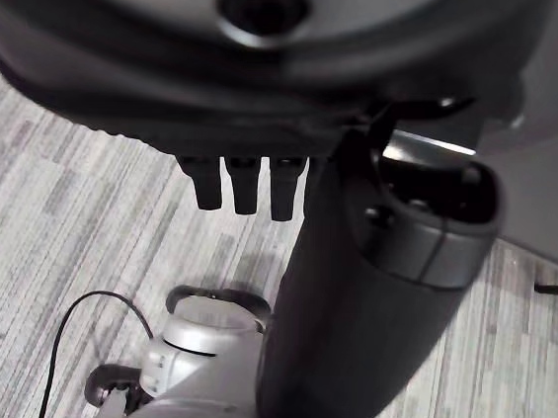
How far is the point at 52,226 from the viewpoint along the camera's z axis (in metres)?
0.564

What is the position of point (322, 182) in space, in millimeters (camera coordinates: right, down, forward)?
(9, -6, 64)

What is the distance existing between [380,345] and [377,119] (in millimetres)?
47

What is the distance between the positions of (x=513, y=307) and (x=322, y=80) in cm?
102.3

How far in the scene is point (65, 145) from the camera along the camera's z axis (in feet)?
1.966

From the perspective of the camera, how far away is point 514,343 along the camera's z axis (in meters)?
0.778

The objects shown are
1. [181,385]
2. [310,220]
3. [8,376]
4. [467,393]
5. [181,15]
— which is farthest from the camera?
[467,393]

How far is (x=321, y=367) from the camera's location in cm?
7.2

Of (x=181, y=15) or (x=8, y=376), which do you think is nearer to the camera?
(x=181, y=15)

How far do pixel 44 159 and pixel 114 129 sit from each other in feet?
2.225

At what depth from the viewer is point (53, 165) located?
0.587 m

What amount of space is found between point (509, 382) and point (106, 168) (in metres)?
1.094

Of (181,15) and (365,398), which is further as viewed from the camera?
(365,398)

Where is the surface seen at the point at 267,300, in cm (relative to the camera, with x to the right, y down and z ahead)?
(-2.5, 19.8, 63.4)

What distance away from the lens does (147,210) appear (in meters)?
0.608

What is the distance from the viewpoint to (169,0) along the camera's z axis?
0.041 m

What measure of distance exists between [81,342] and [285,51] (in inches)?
26.16

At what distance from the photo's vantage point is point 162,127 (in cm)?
6.1

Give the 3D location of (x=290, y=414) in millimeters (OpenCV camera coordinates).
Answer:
(4, 60, 86)

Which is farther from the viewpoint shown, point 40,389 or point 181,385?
point 40,389

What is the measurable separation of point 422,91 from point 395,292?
0.118ft

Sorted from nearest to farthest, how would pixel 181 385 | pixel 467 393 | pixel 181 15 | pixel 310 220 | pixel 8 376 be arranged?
pixel 181 15 → pixel 310 220 → pixel 181 385 → pixel 8 376 → pixel 467 393

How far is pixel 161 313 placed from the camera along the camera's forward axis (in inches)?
22.71
